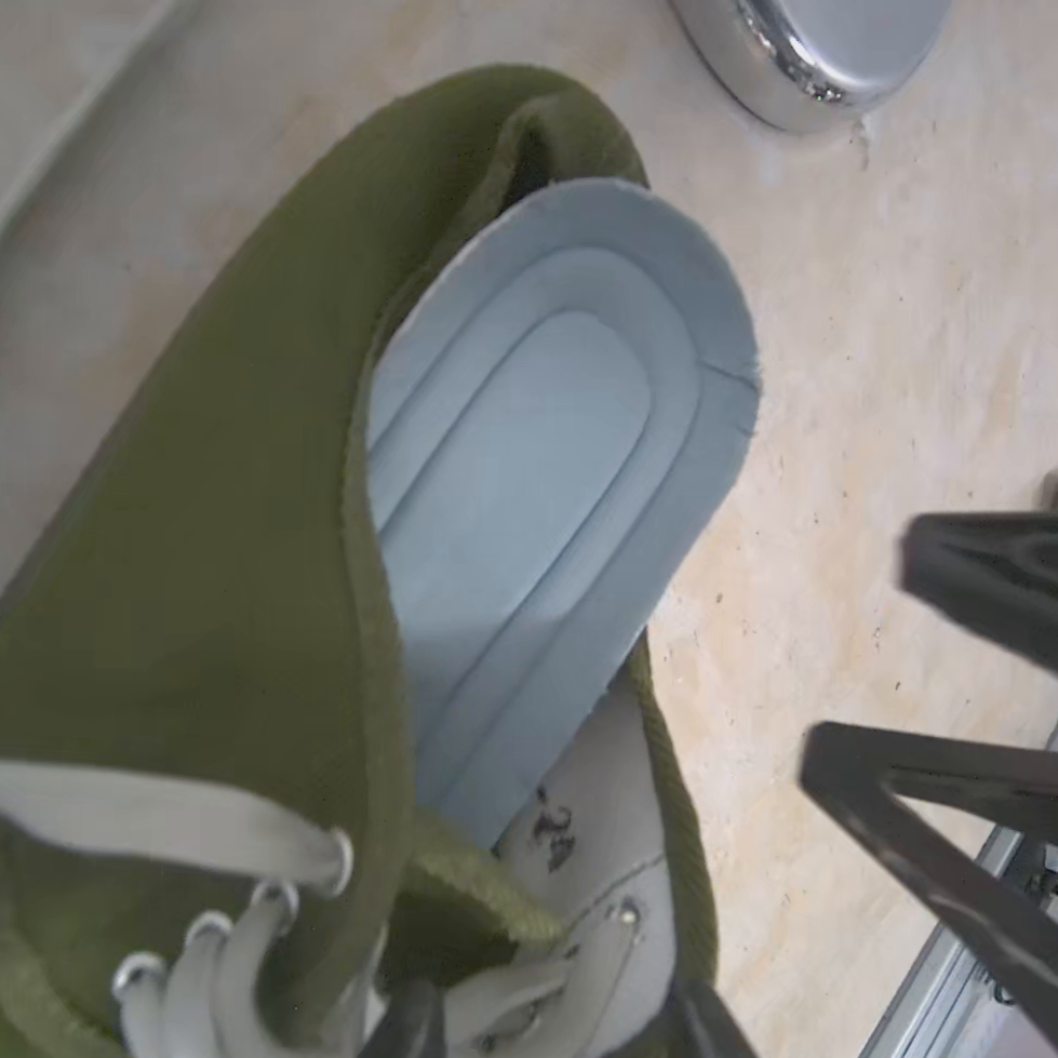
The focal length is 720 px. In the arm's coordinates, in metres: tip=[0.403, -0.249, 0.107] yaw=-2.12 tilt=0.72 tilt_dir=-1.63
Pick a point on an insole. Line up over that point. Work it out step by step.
Insole: pixel (564, 377)
Spot straight below the gripper: (293, 779)
Gap right in the image ≈ 0.030 m
Gap up in the image ≈ 0.079 m
Image right, in the arm's axes = (cos(yaw), sin(yaw)) = (cos(-2.12), sin(-2.12)) = (-0.522, -0.853)
Image up, in the arm's axes = (-sin(yaw), cos(yaw)) = (0.853, -0.522)
Move = gap right · image right + gap up · image up = 0.030 · (-0.522, -0.853) + 0.079 · (0.853, -0.522) = (0.052, -0.067) m
New position = tip + move = (0.403, -0.249) + (0.052, -0.067) = (0.455, -0.316) m
Length of the move = √(0.052² + (-0.067)²) = 0.085 m
Lined up to begin with (within 0.02 m)? 0.085 ≥ 0.02, so no
